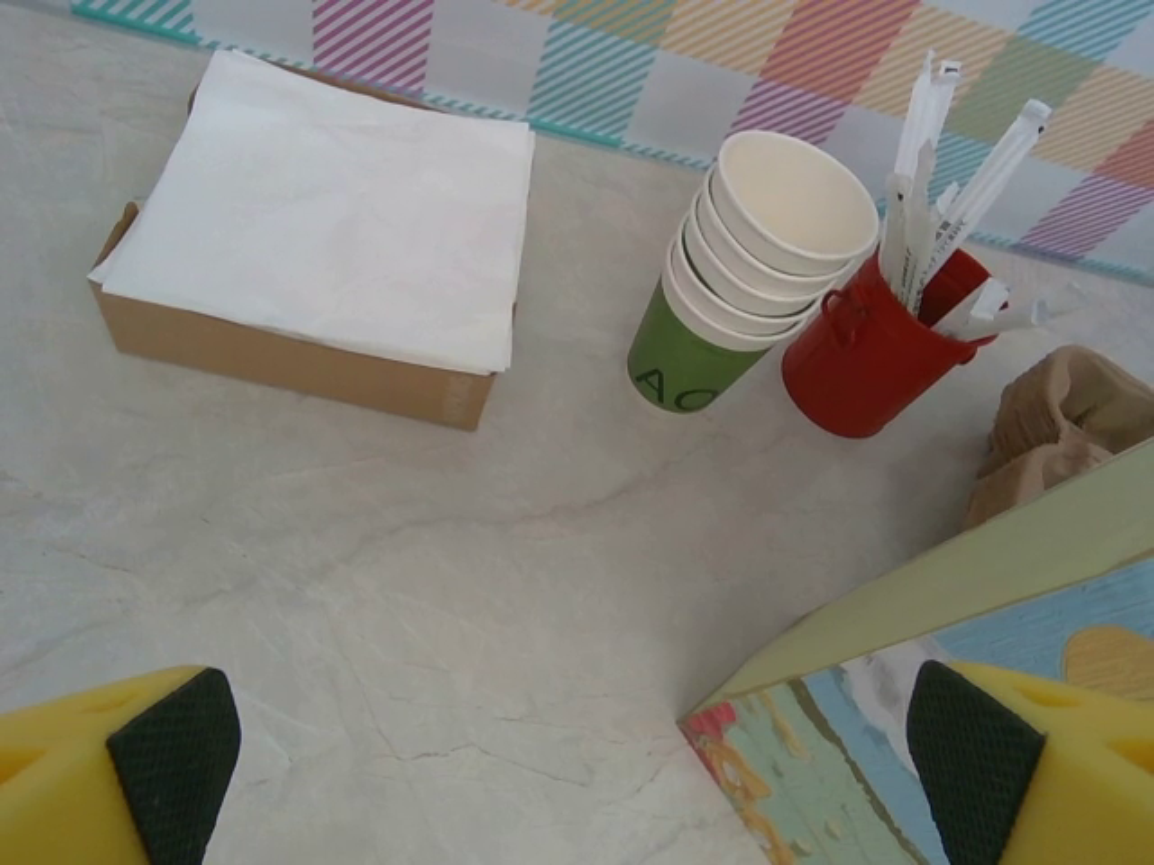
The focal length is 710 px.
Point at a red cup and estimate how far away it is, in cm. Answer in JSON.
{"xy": [862, 359], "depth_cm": 45.3}
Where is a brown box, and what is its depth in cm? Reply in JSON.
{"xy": [154, 332], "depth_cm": 36.9}
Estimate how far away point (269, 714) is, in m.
0.324
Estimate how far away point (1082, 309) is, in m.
0.687
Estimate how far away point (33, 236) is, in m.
0.411
